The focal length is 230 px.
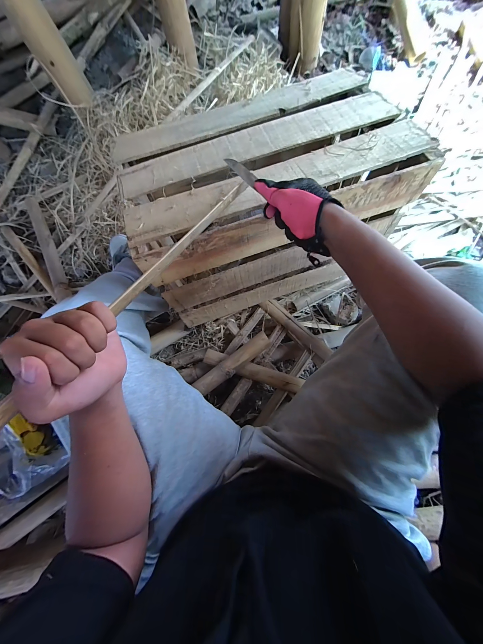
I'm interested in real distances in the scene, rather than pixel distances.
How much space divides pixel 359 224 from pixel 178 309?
445 mm

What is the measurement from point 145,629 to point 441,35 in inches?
80.00

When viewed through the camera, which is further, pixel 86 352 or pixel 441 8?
pixel 441 8

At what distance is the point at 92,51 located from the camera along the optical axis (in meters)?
1.030

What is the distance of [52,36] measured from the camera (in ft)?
2.352

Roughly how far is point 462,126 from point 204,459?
152.1 cm

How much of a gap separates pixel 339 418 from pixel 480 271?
268 mm

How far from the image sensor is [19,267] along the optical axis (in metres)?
0.841

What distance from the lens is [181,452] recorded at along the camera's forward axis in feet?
1.155

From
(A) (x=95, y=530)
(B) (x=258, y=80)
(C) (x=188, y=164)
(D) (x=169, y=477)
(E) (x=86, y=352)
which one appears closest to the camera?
(E) (x=86, y=352)

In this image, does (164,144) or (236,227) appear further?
(164,144)

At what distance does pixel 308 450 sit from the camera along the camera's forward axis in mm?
367

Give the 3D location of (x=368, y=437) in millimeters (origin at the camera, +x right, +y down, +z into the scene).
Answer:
(180, 164, 323)

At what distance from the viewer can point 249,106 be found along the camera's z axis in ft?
1.695

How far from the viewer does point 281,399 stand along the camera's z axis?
634 millimetres

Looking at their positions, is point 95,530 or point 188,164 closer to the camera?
point 95,530

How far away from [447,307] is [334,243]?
0.144 m

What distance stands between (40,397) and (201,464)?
0.270m

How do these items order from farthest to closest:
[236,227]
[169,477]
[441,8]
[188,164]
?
[441,8] > [188,164] > [236,227] > [169,477]

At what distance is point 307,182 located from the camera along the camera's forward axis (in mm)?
315

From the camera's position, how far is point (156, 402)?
359mm

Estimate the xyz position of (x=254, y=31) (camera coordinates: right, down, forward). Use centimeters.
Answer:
(5.4, -119.7, 94.0)

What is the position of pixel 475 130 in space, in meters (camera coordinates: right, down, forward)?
(0.946, -0.775, 0.921)
